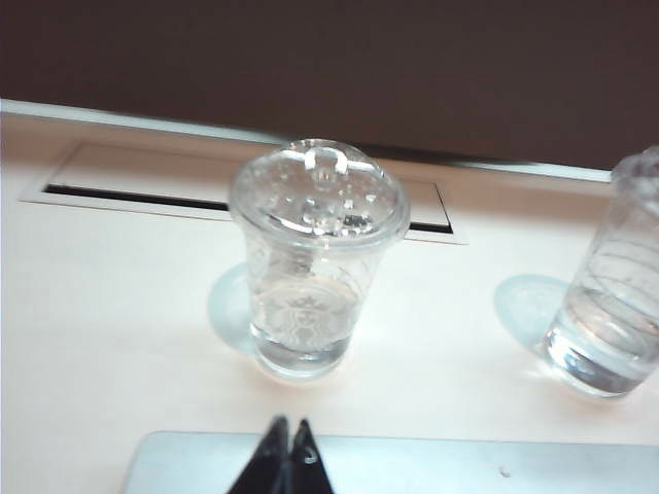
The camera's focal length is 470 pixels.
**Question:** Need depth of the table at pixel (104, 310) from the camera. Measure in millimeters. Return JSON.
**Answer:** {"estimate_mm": 318}

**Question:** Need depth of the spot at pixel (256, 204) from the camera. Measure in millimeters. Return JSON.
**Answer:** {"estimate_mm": 225}

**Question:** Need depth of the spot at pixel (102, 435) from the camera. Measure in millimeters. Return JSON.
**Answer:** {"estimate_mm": 249}

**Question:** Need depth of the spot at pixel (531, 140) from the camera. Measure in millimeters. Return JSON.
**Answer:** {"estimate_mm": 547}

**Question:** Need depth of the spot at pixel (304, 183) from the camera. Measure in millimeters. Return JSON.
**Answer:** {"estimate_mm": 242}

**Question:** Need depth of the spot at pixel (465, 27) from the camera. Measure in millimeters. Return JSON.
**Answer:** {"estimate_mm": 459}

